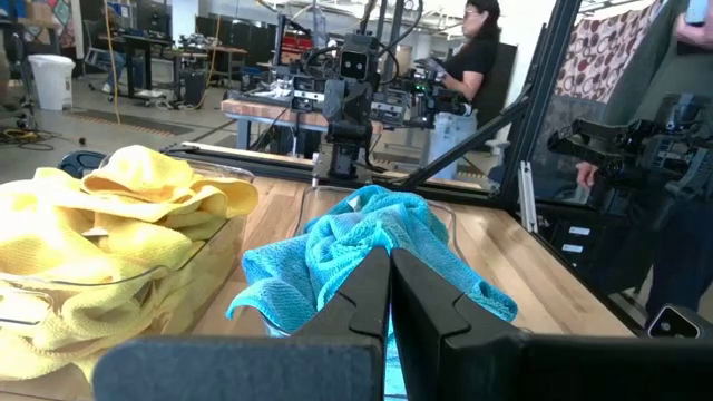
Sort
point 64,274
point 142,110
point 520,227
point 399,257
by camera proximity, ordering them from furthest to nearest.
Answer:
1. point 142,110
2. point 520,227
3. point 64,274
4. point 399,257

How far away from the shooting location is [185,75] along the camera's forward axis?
12.794ft

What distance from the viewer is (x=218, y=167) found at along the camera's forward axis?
0.706 metres

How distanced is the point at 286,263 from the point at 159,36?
452.9 cm

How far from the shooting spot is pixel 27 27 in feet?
9.894

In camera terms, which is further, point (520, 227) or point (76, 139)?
point (76, 139)

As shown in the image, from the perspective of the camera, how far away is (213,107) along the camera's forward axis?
4.381 meters

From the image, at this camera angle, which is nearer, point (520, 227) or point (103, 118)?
point (520, 227)

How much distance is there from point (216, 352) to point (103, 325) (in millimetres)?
248

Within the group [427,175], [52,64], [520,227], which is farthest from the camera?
[52,64]

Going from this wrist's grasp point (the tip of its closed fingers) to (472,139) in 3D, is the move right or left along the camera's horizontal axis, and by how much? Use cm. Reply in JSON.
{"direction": "right", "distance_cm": 21.8}

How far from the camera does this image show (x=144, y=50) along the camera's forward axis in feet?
12.579

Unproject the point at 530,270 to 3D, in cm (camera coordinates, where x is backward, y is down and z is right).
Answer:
(-53.0, 9.8, 25.3)

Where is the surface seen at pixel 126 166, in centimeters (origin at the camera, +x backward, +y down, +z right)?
(-32.1, -3.3, -20.9)

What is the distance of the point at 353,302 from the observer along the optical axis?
70 mm

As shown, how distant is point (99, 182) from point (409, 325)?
0.313m

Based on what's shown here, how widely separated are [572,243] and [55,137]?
350.5 cm

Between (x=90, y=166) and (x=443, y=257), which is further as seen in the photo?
(x=90, y=166)

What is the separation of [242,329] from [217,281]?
0.075 metres

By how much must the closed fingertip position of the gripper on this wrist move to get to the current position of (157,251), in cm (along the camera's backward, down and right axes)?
(-13.7, 1.3, -14.9)

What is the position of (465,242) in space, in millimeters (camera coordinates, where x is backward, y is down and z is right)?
(-589, 63, 173)

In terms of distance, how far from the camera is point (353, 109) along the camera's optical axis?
1.805 feet

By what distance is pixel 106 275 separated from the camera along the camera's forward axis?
0.206 m

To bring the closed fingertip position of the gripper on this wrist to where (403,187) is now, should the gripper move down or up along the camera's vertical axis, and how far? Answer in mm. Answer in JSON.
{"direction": "up", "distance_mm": 53}

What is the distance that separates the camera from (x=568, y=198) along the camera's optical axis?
0.824 m

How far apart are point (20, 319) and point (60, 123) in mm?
3883

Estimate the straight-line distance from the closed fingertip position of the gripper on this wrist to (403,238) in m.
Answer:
0.134
